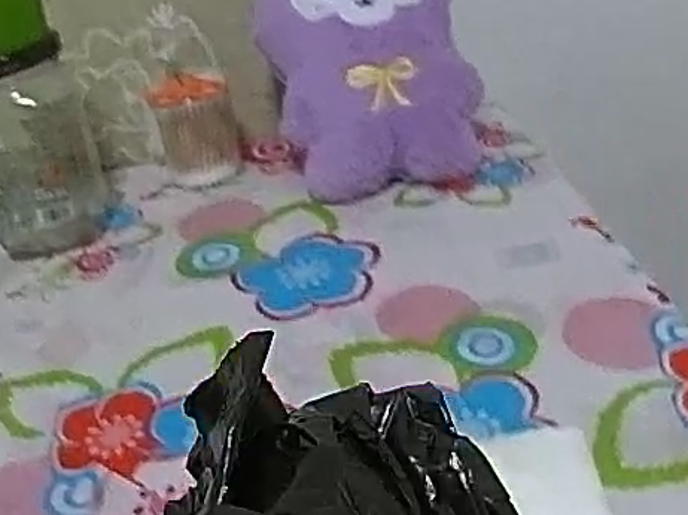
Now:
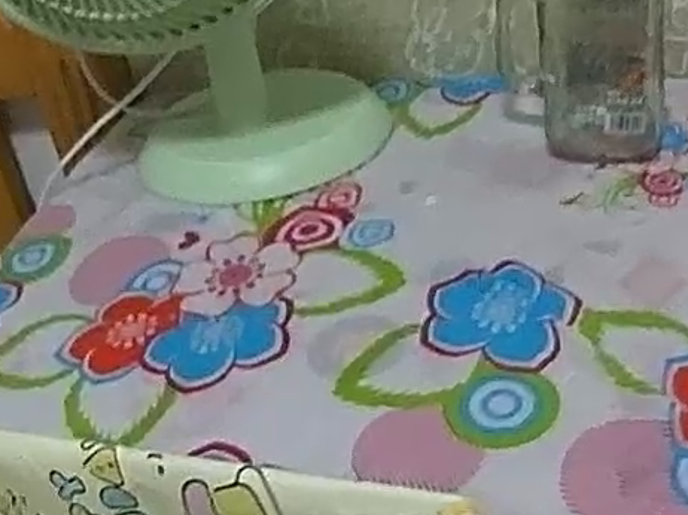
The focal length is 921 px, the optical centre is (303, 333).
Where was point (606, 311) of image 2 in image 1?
[17, 378]
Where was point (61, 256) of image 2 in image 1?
out of view
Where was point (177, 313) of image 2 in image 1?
out of view
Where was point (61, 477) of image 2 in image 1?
out of view
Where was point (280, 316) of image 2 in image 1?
out of view
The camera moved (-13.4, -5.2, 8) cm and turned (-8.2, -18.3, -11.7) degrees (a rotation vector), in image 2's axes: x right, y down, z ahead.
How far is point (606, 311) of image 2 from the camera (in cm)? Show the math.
Same point in image 1: (17, 378)
Lens distortion: too large to triangulate
Estimated depth ≈ 41.9 cm
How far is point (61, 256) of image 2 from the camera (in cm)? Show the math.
Same point in image 1: out of view, so can't triangulate
Estimated depth ≈ 55.4 cm
